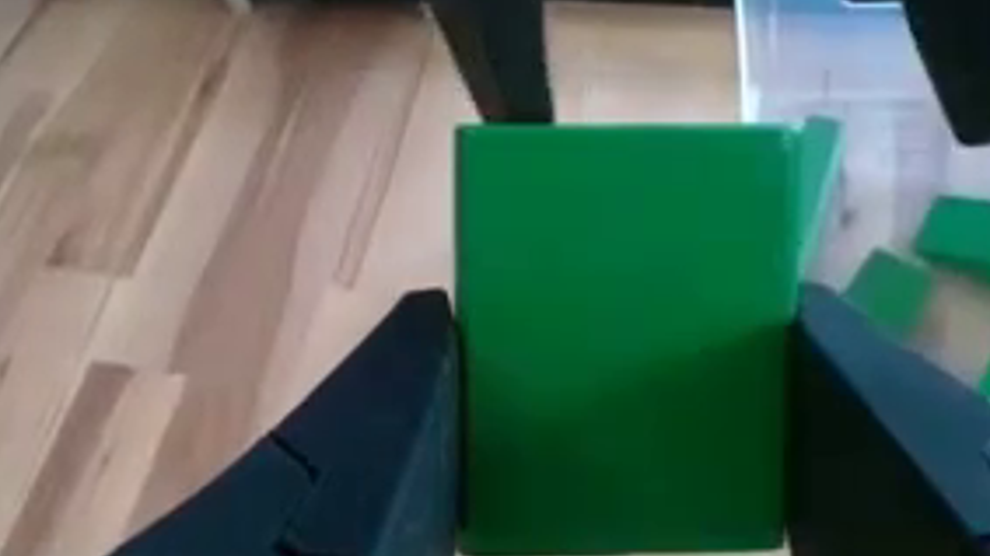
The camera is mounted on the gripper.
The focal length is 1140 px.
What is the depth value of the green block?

0.097 m

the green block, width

0.027 m

